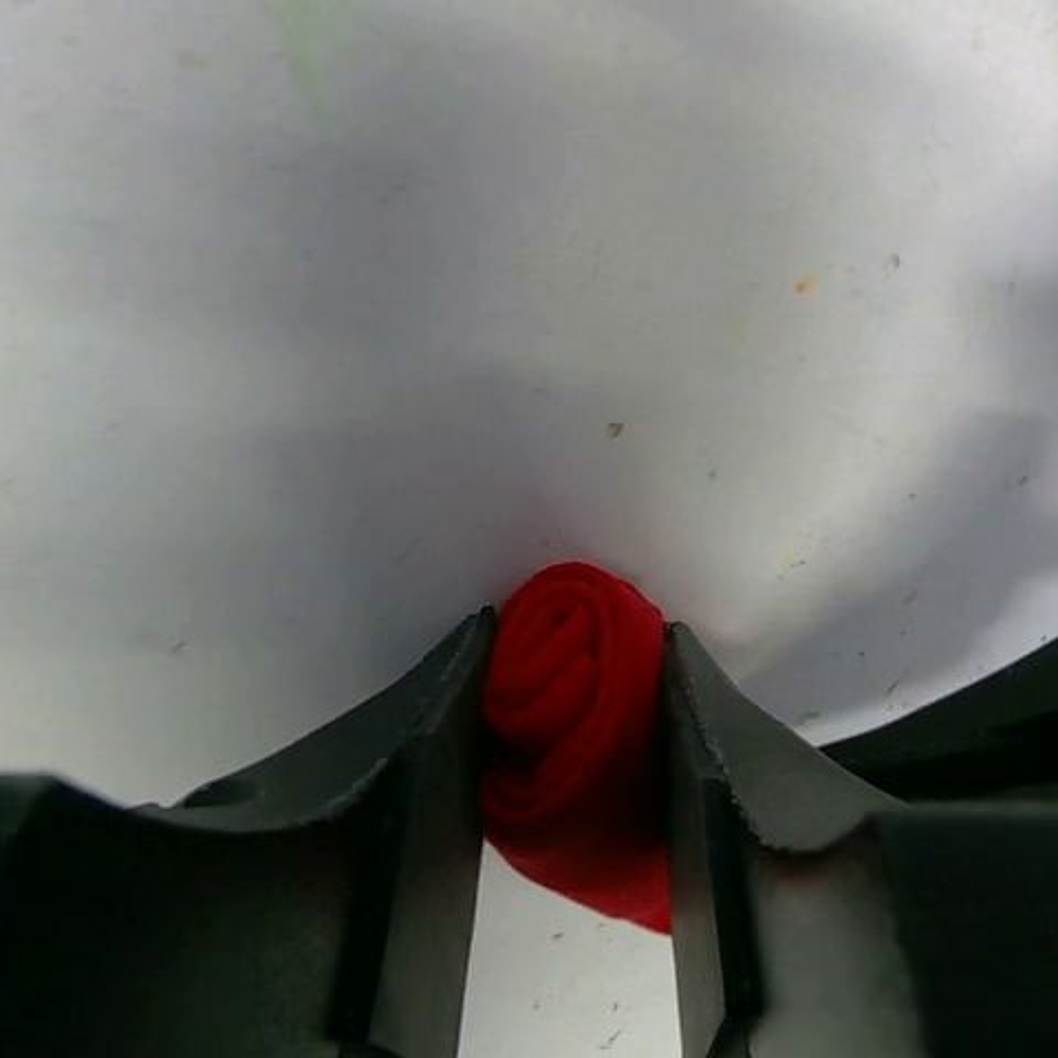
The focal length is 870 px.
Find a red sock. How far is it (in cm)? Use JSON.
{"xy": [576, 783], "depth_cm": 12.7}
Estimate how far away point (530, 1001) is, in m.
0.209
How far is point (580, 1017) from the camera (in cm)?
22.4
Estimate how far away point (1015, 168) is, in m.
0.167
